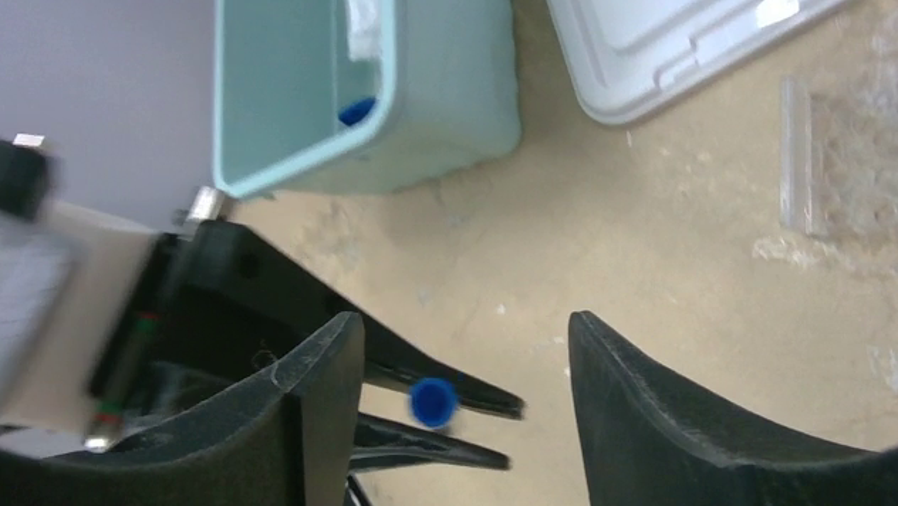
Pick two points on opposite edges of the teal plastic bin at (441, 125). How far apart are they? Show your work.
Actual size ≈ 23.1 cm
Opposite edges: (216, 52), (513, 52)
Size in the image = 513 - 216 = 297 px
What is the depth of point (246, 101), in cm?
48.4
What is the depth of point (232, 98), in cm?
47.5
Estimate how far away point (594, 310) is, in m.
0.403
